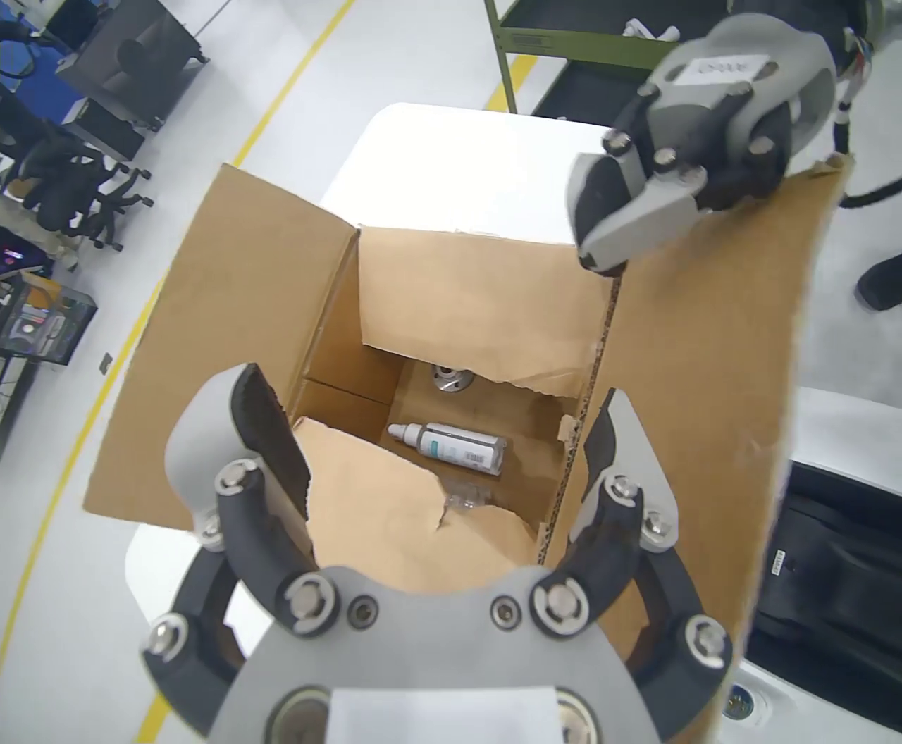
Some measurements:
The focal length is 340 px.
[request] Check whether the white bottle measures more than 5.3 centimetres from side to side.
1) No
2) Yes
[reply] 1
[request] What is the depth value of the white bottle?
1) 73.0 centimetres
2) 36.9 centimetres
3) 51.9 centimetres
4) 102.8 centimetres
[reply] 2
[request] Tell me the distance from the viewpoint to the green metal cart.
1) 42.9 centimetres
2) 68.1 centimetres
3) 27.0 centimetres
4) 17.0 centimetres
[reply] 2
